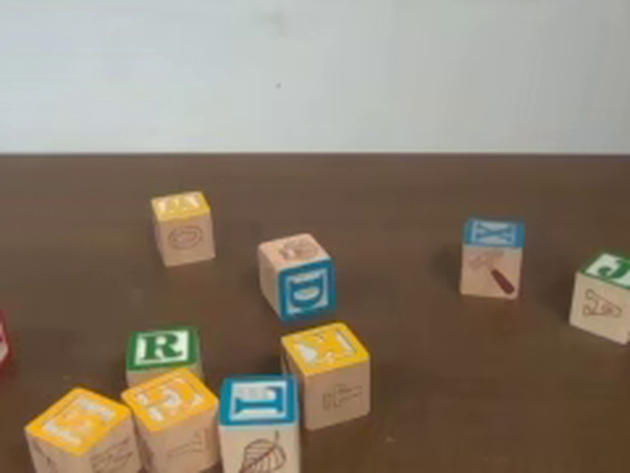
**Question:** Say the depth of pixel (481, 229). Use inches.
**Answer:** 17.9 in

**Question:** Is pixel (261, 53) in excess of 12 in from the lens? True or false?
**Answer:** true

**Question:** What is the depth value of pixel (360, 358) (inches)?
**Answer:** 14.2 in

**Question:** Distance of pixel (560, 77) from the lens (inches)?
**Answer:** 23.3 in

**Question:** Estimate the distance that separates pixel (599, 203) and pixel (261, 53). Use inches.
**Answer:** 9.9 in

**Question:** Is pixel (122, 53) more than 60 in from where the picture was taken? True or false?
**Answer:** false

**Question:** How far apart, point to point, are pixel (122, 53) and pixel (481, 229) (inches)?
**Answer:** 12.0 in

